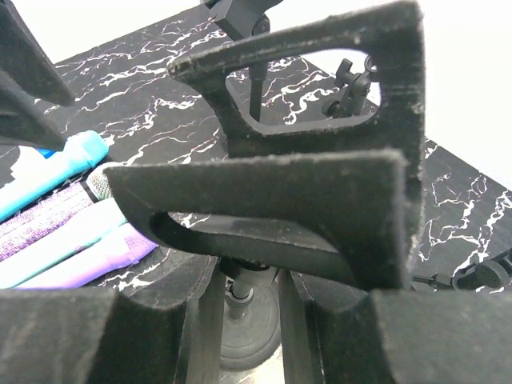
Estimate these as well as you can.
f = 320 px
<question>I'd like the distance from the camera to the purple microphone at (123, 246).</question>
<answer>352 mm</answer>
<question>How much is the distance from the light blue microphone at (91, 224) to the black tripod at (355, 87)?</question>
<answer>324 mm</answer>
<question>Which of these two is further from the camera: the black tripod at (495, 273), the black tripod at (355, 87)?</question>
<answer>The black tripod at (355, 87)</answer>
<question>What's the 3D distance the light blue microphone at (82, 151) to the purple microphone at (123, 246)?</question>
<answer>158 mm</answer>
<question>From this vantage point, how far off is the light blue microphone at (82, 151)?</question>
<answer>419 mm</answer>
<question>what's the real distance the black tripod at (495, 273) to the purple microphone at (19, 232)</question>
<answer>480 mm</answer>
